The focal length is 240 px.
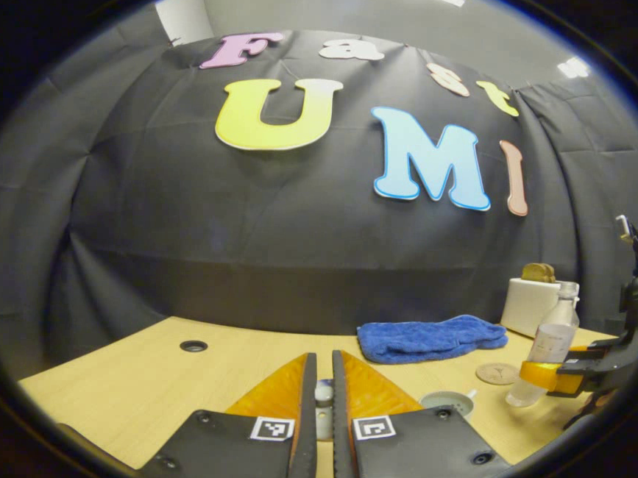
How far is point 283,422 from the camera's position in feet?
0.182

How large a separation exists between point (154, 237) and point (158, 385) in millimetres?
421

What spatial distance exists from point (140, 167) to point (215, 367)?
24.02 inches

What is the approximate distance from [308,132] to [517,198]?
0.713 metres

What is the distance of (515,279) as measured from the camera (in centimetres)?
51.0

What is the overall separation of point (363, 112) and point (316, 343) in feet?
2.285

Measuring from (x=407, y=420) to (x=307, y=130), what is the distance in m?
0.624

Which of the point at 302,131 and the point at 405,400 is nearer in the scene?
the point at 405,400

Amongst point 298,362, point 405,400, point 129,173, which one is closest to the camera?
point 405,400

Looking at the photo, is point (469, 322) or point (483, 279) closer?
point (469, 322)

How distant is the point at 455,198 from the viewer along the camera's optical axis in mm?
560

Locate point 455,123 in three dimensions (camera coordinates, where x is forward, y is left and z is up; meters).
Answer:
(0.592, -0.447, 0.439)

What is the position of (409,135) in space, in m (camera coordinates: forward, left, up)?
(0.571, -0.253, 0.335)

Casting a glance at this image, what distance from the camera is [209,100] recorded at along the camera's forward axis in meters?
0.528

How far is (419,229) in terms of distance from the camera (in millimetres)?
550

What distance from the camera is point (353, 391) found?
3.25 inches

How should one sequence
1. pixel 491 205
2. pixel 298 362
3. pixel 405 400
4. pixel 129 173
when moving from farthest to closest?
pixel 491 205 > pixel 129 173 > pixel 298 362 > pixel 405 400

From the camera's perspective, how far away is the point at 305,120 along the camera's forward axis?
545 millimetres

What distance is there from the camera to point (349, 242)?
53.8cm

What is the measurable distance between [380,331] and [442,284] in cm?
21.9

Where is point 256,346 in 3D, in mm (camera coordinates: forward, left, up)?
(424, 130, -250)

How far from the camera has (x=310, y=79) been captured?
0.574m

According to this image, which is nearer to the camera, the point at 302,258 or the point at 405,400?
the point at 405,400
